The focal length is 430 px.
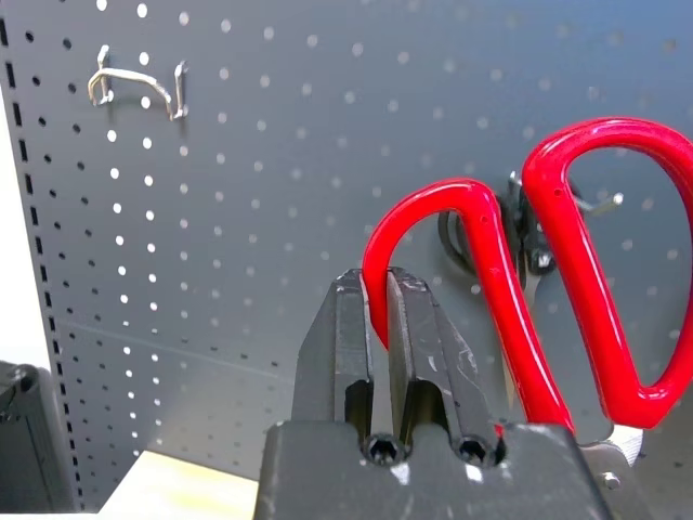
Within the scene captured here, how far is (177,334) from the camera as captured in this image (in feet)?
1.047

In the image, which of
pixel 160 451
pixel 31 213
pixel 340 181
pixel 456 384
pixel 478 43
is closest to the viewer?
pixel 456 384

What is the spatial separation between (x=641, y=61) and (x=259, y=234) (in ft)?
0.731

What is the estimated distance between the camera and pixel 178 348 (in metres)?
0.325

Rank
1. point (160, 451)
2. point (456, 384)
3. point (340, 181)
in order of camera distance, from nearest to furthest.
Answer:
point (456, 384) < point (340, 181) < point (160, 451)

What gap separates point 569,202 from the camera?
0.098 metres

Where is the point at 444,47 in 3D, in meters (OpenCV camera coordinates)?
(0.051, -0.107, 0.211)

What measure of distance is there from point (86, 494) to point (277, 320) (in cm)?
31.9

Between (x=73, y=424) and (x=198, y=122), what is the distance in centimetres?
31.1

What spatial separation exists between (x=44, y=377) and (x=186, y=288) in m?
0.430

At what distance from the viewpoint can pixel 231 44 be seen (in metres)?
0.228

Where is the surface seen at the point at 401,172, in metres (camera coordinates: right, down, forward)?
(0.033, -0.050, 0.241)

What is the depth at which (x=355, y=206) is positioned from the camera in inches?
10.00

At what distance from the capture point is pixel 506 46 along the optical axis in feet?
0.677

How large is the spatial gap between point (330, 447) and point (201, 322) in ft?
0.887

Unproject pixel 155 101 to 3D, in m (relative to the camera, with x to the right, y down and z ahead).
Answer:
(-0.110, -0.094, 0.248)

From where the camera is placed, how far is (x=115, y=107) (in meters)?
0.254

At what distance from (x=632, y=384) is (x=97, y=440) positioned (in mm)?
432

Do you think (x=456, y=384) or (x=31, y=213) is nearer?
(x=456, y=384)

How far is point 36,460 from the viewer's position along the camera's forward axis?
0.614 meters

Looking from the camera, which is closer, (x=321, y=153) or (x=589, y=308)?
(x=589, y=308)

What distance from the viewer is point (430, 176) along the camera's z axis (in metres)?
0.239
